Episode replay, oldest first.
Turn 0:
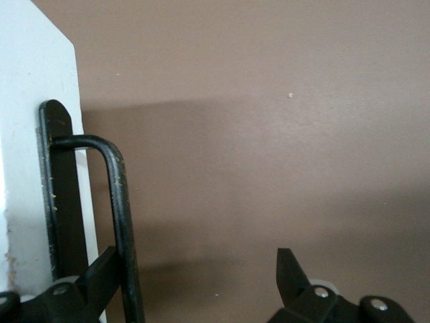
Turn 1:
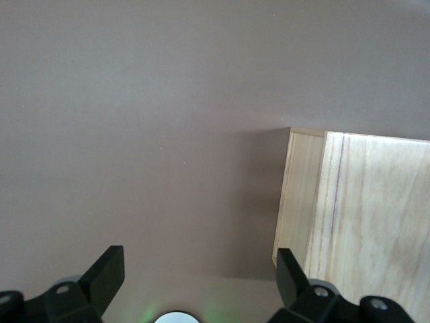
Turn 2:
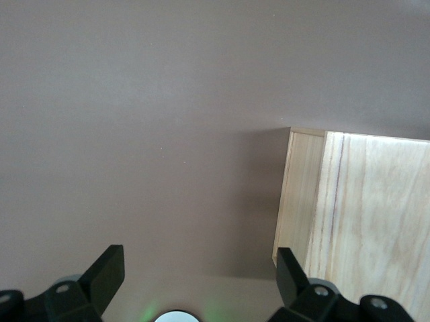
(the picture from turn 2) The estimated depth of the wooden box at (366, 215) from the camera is 44.7cm.
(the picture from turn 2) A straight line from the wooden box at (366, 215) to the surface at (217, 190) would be 33.2cm long.
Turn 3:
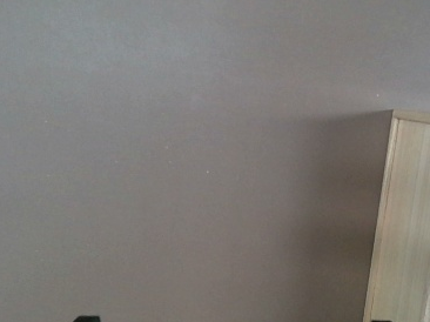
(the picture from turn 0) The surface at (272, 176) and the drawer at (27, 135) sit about 22.5cm from each other.
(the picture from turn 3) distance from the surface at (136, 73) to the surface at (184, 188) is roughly 17.1cm
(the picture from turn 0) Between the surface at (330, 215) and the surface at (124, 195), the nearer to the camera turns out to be the surface at (124, 195).
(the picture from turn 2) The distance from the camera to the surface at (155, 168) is 64.4cm.
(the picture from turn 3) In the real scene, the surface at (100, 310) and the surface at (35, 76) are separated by 34.8cm, point to point.
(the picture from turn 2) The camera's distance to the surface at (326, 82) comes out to 61.4cm.
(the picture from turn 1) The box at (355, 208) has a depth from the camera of 44.4cm.
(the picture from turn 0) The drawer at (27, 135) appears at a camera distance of 14.0cm.
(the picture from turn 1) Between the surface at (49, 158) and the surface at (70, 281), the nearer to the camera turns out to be the surface at (70, 281).
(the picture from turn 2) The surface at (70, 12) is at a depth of 58.2cm.
